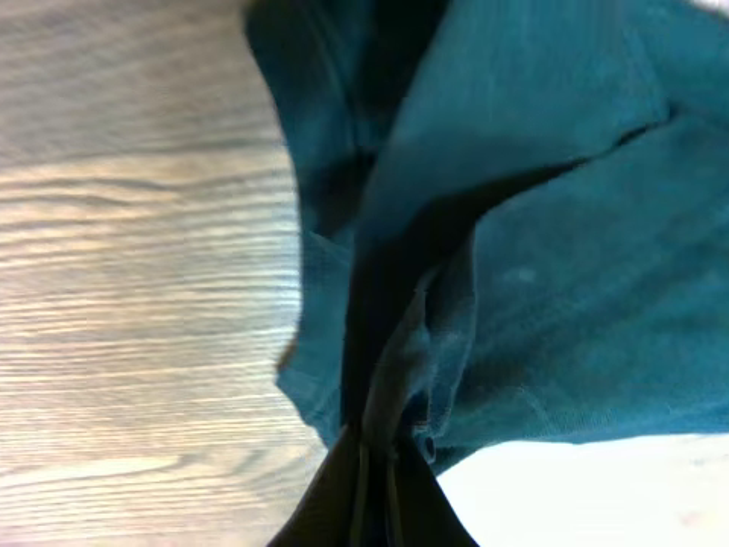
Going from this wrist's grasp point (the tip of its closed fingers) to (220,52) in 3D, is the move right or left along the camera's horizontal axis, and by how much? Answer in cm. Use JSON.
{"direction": "left", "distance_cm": 4.2}

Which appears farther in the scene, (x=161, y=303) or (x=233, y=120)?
(x=161, y=303)

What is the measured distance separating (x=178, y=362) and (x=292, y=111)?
12.5 centimetres

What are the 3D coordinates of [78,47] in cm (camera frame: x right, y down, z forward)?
(-7.9, -6.3, 13.8)

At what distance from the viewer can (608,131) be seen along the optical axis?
15.1cm

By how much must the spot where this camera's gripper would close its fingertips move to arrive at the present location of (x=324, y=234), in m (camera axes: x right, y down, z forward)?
(-0.016, -0.047, 0.075)

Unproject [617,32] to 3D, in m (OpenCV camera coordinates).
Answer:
(0.070, -0.066, 0.133)

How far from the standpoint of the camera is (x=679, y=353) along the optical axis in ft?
0.66

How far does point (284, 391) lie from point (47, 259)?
107 millimetres

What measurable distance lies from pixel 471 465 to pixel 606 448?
0.07 meters

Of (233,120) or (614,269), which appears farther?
(614,269)

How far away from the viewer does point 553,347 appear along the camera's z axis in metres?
0.20

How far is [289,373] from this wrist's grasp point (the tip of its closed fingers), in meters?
0.13

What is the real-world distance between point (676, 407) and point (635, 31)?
165mm

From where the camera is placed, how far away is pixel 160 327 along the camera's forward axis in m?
0.20

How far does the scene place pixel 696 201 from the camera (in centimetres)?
16.1

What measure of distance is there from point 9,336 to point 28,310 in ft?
0.07

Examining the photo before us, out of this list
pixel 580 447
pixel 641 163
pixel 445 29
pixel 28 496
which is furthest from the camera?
pixel 28 496

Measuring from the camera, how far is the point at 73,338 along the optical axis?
0.680 feet

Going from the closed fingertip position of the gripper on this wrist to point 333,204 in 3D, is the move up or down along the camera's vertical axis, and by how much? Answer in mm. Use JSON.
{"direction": "up", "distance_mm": 57}

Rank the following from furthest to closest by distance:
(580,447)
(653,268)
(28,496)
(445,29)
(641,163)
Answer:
(28,496)
(580,447)
(653,268)
(641,163)
(445,29)

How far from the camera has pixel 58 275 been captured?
0.19 meters

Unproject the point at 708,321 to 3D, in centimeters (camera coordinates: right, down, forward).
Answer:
(13.9, 1.9, 19.3)

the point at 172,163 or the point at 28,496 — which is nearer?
the point at 172,163

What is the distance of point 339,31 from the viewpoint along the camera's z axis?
0.438 feet

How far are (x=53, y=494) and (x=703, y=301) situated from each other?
0.34 meters

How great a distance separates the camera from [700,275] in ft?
0.59
